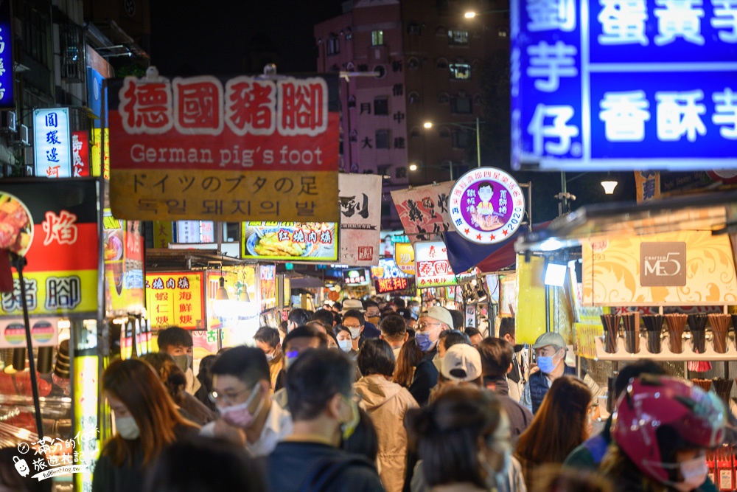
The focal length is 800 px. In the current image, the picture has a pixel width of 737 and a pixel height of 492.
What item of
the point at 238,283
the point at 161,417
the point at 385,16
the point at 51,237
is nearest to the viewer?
the point at 161,417

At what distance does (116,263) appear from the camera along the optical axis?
646 cm

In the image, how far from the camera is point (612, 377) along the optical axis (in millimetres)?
8031

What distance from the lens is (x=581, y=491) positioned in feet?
8.46

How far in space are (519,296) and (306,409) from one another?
7.56 metres

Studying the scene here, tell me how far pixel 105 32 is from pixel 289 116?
105 feet

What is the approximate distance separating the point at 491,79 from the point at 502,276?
88.2 feet

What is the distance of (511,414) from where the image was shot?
5.85m

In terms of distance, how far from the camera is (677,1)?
5.16 metres

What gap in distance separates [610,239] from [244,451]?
6.24 meters

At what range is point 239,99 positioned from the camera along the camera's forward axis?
21.7 feet

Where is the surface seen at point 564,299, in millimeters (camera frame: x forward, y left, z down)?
(10344, -2540, 689)

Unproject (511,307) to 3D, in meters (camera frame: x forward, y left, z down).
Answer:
(15.62, -2.81, 1.21)

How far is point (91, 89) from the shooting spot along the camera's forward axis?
105ft

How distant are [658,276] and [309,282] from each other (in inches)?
794

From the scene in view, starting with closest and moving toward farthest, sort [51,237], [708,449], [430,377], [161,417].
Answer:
[708,449] < [161,417] < [51,237] < [430,377]

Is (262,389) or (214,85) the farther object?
(214,85)

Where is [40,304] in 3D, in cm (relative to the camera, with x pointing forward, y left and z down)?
(584, 240, 43)

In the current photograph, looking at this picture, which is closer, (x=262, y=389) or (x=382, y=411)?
(x=262, y=389)

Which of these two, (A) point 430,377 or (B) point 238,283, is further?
(B) point 238,283

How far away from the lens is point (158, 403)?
4492mm

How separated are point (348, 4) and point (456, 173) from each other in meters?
20.0

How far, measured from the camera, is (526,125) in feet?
16.2
